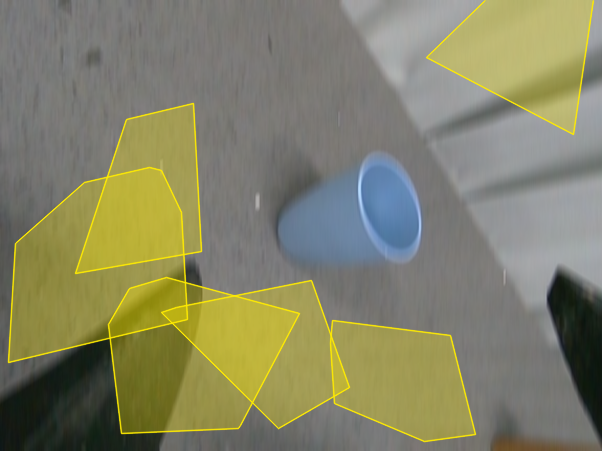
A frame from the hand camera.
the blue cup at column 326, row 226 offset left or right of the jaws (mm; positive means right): -16
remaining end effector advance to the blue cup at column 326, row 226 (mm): 183
